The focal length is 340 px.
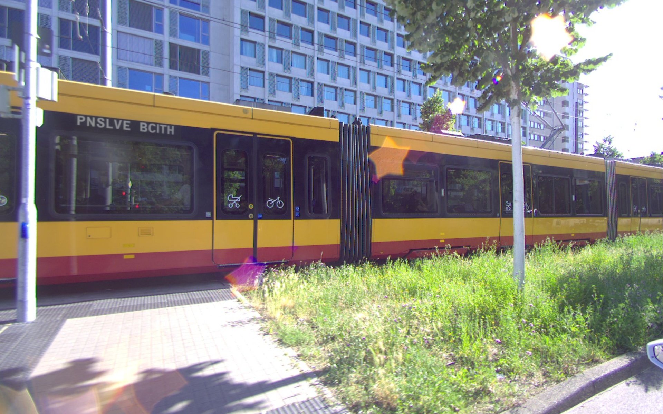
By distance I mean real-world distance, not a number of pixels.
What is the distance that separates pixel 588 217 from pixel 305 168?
10.8 m

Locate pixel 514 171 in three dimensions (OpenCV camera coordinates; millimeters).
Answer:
(2590, -522, 4885)

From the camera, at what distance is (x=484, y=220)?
946cm

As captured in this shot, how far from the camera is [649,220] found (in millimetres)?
14449

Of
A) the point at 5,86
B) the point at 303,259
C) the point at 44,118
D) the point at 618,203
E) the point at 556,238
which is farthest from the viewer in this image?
the point at 618,203

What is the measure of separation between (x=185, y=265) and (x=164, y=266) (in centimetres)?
33

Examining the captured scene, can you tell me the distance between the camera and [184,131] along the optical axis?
595 cm

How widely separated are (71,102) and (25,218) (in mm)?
2086

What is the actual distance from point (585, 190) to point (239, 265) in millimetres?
12421

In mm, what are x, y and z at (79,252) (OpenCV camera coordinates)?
(-3909, 642, 5232)

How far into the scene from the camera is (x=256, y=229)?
645 centimetres

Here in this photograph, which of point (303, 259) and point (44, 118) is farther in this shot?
point (303, 259)

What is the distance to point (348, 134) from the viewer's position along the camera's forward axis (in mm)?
7428

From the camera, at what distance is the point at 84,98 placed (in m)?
5.29

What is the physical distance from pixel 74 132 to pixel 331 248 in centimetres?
487

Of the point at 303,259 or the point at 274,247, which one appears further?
the point at 303,259

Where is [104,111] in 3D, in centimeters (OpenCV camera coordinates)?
(-366, -149, 541)

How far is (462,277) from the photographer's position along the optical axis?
7.01m

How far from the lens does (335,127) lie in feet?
24.5

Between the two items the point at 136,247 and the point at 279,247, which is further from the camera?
the point at 279,247

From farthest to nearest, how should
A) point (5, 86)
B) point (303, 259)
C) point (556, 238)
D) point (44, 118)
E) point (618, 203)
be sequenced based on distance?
point (618, 203)
point (556, 238)
point (303, 259)
point (44, 118)
point (5, 86)

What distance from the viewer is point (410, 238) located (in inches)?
324

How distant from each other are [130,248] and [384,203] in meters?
5.25
